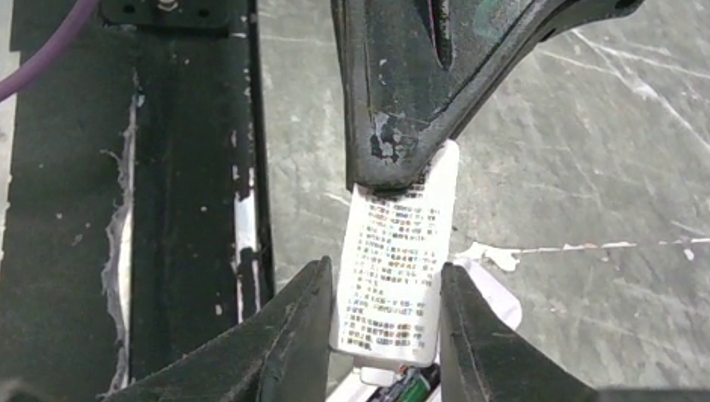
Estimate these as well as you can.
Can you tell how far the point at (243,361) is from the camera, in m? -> About 0.089 meters.
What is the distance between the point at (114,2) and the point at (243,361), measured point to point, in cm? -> Around 34.1 centimeters, point to point.
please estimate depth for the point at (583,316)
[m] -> Maybe 0.362 meters.
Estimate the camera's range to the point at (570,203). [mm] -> Maybe 392 millimeters.
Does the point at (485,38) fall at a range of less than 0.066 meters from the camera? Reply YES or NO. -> NO
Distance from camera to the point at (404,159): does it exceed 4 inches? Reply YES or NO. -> YES
